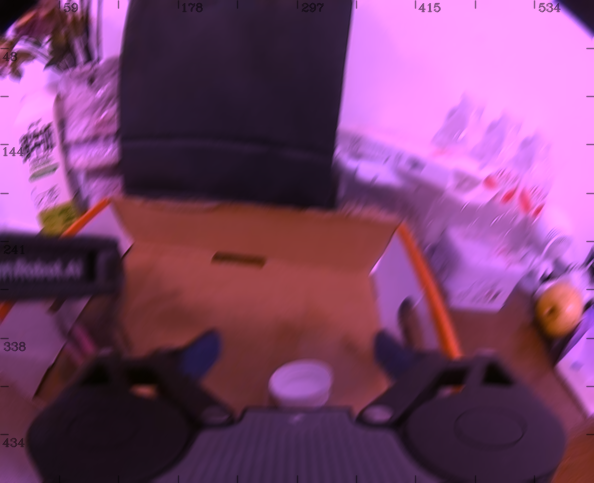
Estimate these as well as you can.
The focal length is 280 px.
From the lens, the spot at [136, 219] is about 10.7 inches away.
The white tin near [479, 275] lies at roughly 9.7 inches from the camera.
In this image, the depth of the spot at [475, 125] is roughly 10.0 inches.
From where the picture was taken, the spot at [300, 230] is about 10.7 inches away.
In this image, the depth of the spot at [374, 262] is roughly 11.4 inches.
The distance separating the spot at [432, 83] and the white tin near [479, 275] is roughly 9.4 inches.
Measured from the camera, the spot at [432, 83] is 10.1 inches away.
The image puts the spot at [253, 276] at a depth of 11.1 inches.
